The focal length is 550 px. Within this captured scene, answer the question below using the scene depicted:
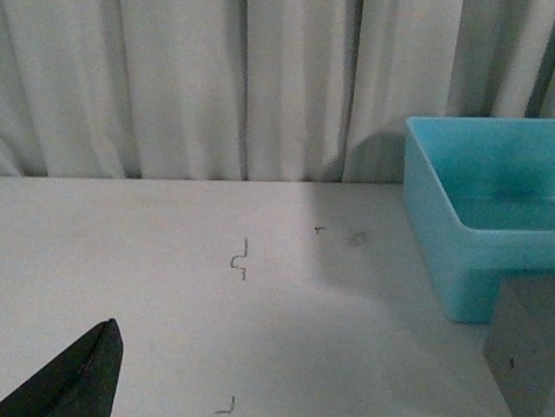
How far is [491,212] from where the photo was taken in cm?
62.9

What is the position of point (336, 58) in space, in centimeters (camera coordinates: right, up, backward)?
(6.5, 16.3, -59.4)

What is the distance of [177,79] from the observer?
1.987ft

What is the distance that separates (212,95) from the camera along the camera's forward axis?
0.628 metres

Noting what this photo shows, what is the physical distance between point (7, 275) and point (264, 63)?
339 mm

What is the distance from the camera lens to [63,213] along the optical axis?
2.043 ft

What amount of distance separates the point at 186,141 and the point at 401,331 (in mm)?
340

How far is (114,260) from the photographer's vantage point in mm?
553

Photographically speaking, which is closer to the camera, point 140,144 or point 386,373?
point 386,373

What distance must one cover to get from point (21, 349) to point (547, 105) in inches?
23.83

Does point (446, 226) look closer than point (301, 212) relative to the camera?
Yes

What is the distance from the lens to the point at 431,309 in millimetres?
494

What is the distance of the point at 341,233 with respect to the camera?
0.594 meters

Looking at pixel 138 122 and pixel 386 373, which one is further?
pixel 138 122

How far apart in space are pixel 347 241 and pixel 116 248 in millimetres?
243

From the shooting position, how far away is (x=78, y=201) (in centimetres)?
64.7

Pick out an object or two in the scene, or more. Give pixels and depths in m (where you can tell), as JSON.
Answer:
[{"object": "round-hole cube", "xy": [550, 347]}, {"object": "box", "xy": [488, 244], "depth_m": 0.423}]

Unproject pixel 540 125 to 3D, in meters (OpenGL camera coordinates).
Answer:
(0.299, 0.095, -0.615)
